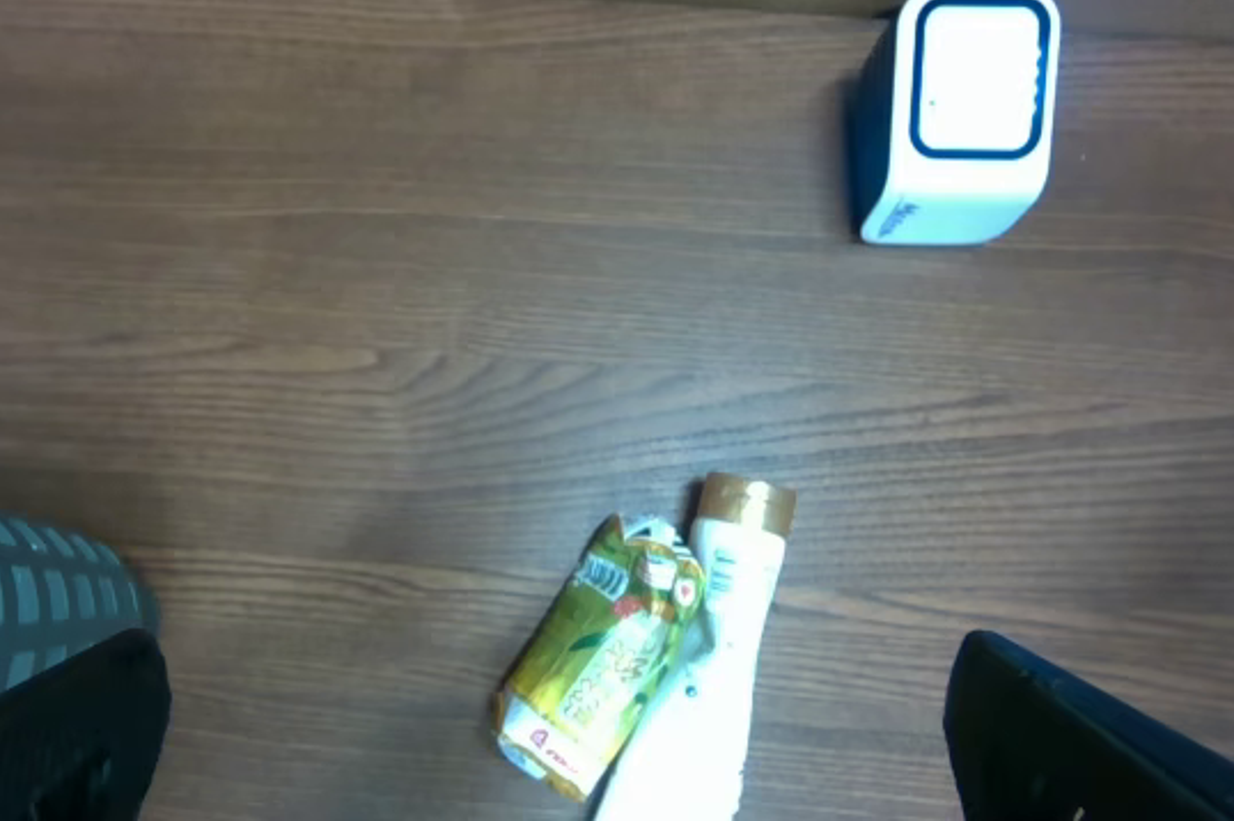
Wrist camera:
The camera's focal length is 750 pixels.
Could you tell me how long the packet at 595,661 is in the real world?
13.8 cm
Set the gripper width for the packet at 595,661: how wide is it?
6.4 cm
